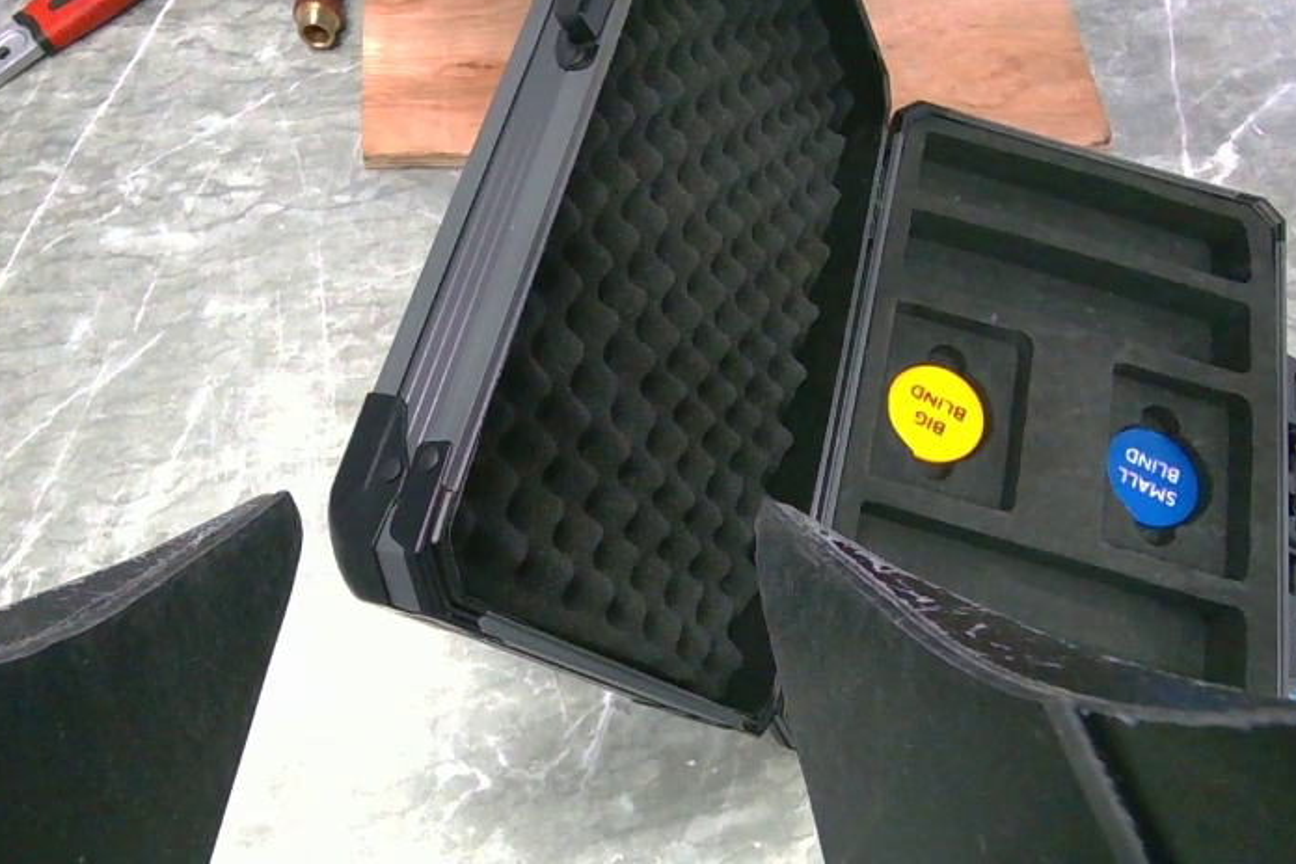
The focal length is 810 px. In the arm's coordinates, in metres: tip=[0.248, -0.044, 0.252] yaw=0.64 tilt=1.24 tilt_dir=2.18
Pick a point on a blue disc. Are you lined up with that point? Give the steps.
Blue disc: at (1153, 477)
Where the gripper would land if it went straight down: (511, 584)
Error right in the picture ≈ 0.307 m
Error up in the picture ≈ 0.073 m
Picture right, in the arm's axes = (cos(yaw), sin(yaw)) = (cos(0.64), sin(0.64)) = (0.802, 0.597)
Picture up, in the arm's axes = (-sin(yaw), cos(yaw)) = (-0.597, 0.802)
Move = error right * picture right + error up * picture up = 0.307 * (0.802, 0.597) + 0.073 * (-0.597, 0.802) = (0.203, 0.242) m
Target = tip + move = (0.248, -0.044) + (0.203, 0.242) = (0.451, 0.198) m
Distance to move = sqrt(0.203^2 + 0.242^2) = 0.316 m
Lined up (within 0.02 m)? 0.316 >= 0.02, so no
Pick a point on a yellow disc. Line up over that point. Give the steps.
Yellow disc: at (933, 403)
Where the gripper would land if it went straight down: (511, 584)
Error right in the picture ≈ 0.204 m
Error up in the picture ≈ 0.108 m
Picture right, in the arm's axes = (cos(yaw), sin(yaw)) = (cos(0.64), sin(0.64)) = (0.802, 0.597)
Picture up, in the arm's axes = (-sin(yaw), cos(yaw)) = (-0.597, 0.802)
Move = error right * picture right + error up * picture up = 0.204 * (0.802, 0.597) + 0.108 * (-0.597, 0.802) = (0.099, 0.208) m
Target = tip + move = (0.248, -0.044) + (0.099, 0.208) = (0.347, 0.164) m
Distance to move = sqrt(0.099^2 + 0.208^2) = 0.230 m
Lined up before moving (within 0.02 m)? 0.230 >= 0.02, so no
